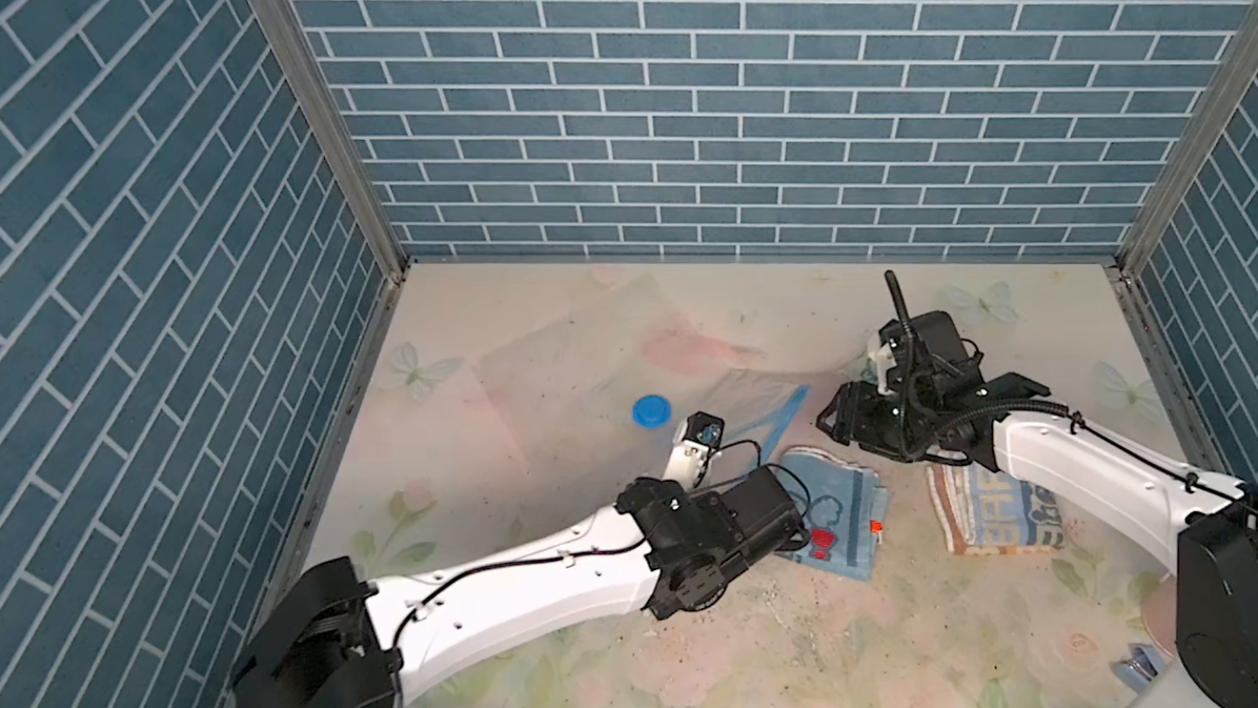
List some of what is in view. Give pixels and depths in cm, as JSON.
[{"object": "clear vacuum bag blue zip", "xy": [593, 406], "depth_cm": 106.7}, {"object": "blue cartoon folded towel", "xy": [844, 505], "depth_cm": 94.6}, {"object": "pink pen holder cup", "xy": [1144, 664], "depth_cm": 83.0}]
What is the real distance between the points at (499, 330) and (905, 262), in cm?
65.2
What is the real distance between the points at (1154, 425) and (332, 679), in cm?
101.0
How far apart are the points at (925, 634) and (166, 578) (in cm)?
79.1
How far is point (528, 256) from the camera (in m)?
1.272
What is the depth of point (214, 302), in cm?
84.2
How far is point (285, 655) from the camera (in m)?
0.435
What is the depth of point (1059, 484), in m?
0.594
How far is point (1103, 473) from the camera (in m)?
0.553
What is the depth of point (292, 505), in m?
1.005
